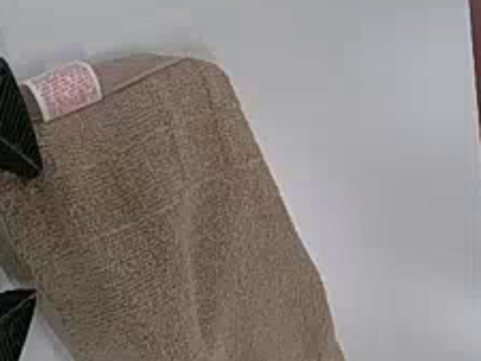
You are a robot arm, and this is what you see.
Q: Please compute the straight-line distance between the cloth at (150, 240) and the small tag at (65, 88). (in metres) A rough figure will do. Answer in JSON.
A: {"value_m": 0.07}
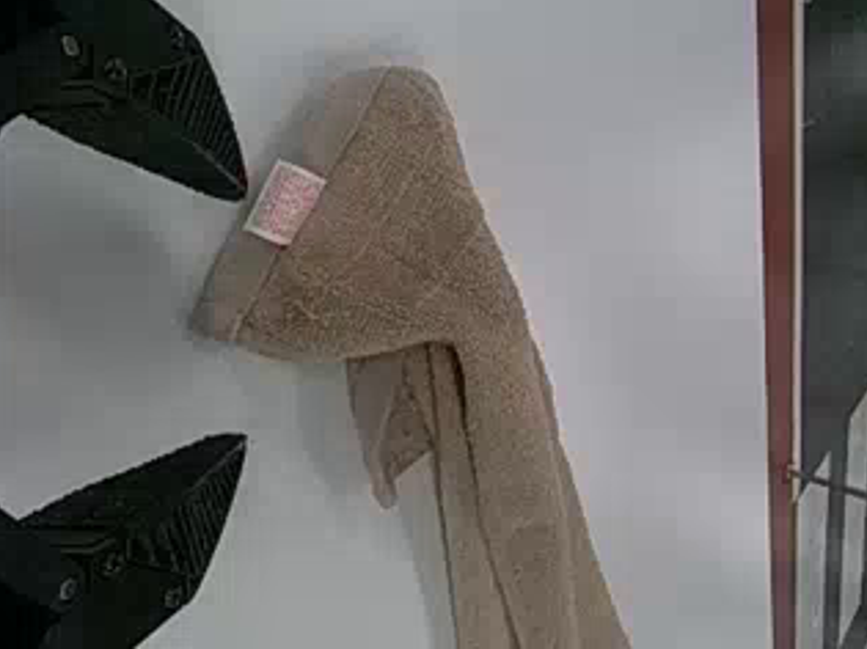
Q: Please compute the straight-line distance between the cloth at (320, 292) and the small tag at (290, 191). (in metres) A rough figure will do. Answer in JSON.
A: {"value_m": 0.04}
